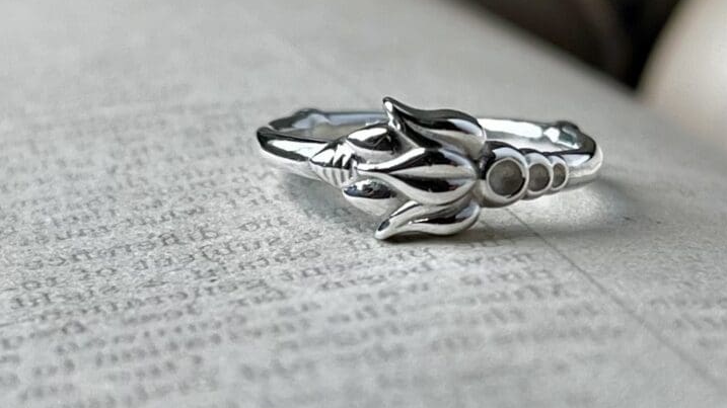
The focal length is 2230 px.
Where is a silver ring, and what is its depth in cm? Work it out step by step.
Location: (431, 161)
Edge pixels: (264, 153), (597, 168)
Size in pixels = sqrt((597 - 264)**2 + (168 - 153)**2) = 333 px
Real size ~ 2.1 cm
Distance = focal length * real size / size in pixels = 2230 * 2.1 / 333 = 14.1 cm
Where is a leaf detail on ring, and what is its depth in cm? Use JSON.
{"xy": [426, 174], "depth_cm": 13.3}
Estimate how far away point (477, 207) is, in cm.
13.7
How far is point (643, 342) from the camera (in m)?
0.124
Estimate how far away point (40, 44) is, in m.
0.169
